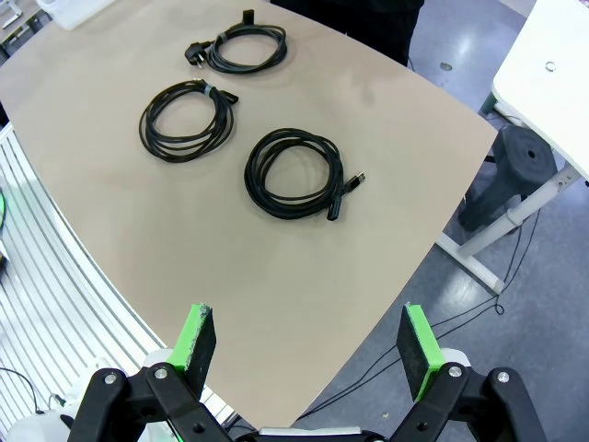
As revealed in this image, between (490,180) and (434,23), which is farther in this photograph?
(434,23)

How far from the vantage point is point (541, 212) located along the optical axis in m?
1.396

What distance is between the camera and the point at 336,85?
52.0 cm

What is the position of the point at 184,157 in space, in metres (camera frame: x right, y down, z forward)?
(-0.166, -0.105, 0.464)

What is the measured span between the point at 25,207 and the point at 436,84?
198.1 cm

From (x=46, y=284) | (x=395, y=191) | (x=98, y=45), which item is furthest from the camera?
(x=98, y=45)

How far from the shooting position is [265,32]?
56.5 cm

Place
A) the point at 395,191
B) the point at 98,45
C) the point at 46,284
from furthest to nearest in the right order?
the point at 98,45
the point at 46,284
the point at 395,191

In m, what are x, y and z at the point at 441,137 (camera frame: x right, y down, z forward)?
(0.233, -0.146, 0.484)

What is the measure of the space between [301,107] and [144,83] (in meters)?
0.307

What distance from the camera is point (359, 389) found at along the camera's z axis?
1.162m

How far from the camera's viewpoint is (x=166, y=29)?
596 millimetres

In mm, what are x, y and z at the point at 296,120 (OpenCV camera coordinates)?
(0, -168, 494)

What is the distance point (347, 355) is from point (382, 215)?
0.189m

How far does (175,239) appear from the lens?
429mm

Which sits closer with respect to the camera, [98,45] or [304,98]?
[304,98]

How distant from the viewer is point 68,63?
1.913 ft

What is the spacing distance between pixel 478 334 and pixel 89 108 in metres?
1.517

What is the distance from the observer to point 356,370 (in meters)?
1.186

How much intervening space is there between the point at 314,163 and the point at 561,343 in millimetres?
1578

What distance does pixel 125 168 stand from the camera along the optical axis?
0.471 metres

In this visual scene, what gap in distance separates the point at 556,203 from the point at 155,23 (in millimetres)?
1947

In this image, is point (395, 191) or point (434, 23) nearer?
point (395, 191)
